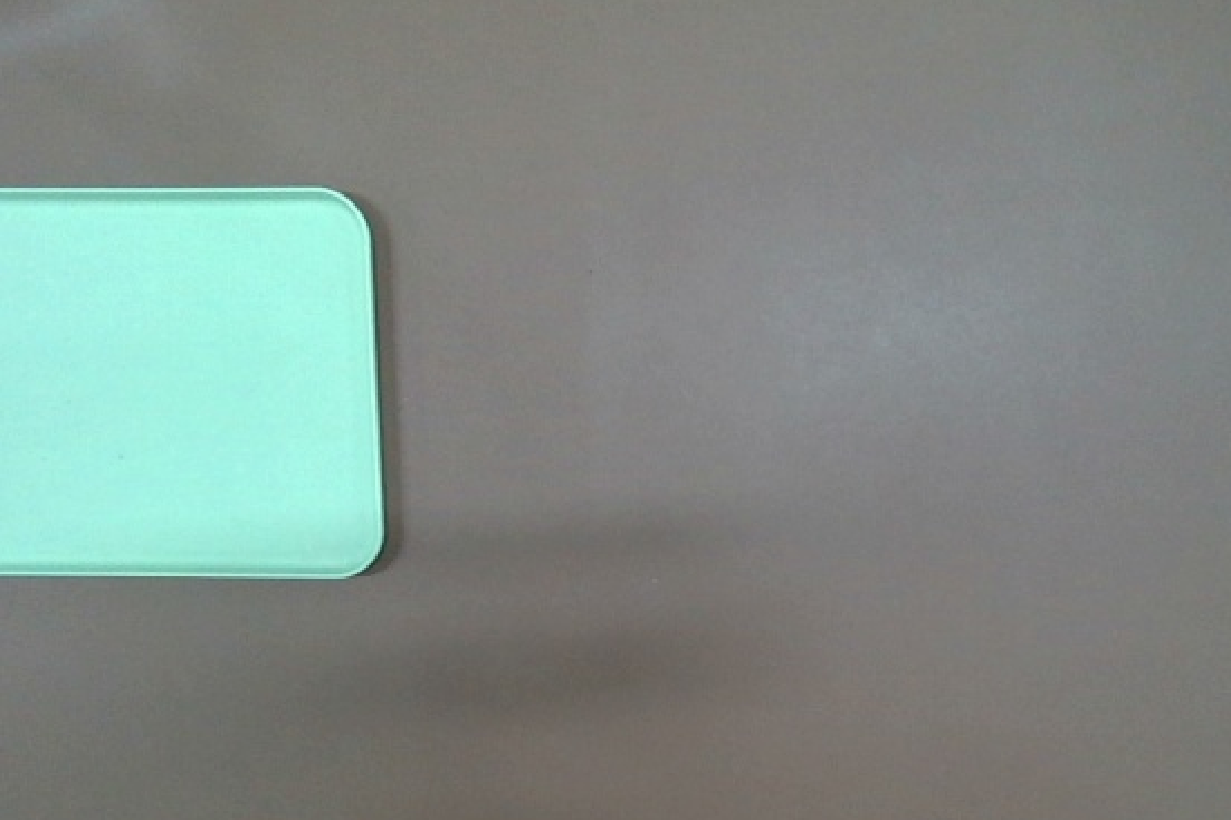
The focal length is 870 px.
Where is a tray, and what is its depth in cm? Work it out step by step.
Location: (191, 432)
Opposite edges: (192, 191), (192, 575)
Span in the image = 575 - 191 = 384 px
Physical span ~ 26.7 cm
Distance = focal length * physical span / span in the image = 870 * 26.7 / 384 = 60.5 cm
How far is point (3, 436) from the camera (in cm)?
60.7
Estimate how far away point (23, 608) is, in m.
0.630
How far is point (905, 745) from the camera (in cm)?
62.1
